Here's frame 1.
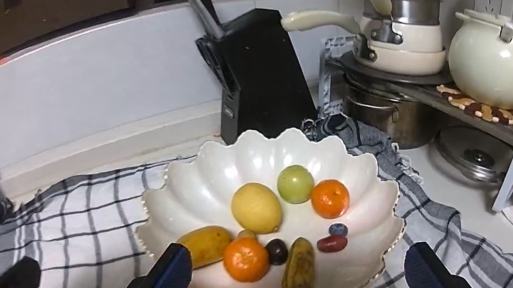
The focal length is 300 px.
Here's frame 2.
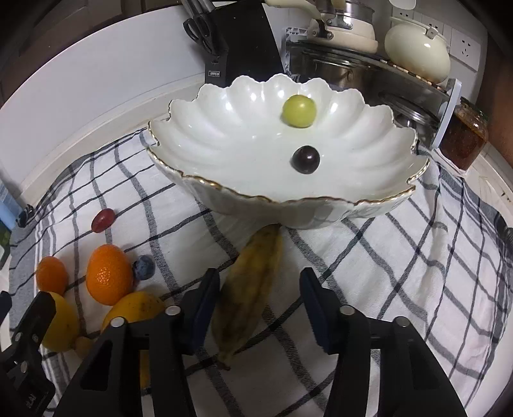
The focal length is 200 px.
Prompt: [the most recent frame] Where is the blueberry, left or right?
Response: left

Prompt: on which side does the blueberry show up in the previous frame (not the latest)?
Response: right

